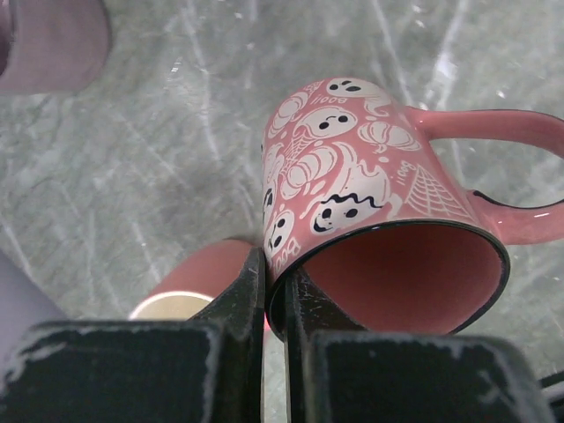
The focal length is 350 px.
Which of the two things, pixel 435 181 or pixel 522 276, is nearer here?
pixel 435 181

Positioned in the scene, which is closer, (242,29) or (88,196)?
(242,29)

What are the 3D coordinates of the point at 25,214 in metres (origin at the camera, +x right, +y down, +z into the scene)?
(-0.229, 0.001, 0.306)

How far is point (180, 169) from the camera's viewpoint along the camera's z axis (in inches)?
10.71

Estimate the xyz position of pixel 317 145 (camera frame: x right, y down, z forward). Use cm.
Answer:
(1.4, -2.7, 13.6)

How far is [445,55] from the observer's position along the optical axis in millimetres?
222

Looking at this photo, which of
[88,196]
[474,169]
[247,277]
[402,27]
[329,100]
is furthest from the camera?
[88,196]

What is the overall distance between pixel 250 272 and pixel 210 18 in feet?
0.66

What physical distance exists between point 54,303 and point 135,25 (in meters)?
0.28

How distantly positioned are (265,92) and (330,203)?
160mm

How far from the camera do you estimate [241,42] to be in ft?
0.78

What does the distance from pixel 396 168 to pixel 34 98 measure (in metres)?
0.29

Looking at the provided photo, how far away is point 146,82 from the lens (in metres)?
0.25

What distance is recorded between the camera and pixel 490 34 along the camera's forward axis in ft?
0.70

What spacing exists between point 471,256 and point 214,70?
20.3 cm

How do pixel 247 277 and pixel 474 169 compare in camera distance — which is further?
pixel 474 169

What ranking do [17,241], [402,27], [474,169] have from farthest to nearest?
[17,241] > [474,169] > [402,27]

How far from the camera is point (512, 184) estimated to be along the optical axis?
0.793 ft

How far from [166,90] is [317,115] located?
15.1 centimetres

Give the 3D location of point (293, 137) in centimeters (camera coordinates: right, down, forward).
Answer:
(0.6, -3.4, 15.2)

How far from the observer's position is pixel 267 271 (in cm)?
11.6

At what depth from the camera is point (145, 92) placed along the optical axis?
0.26 metres

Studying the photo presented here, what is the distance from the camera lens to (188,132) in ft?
0.86
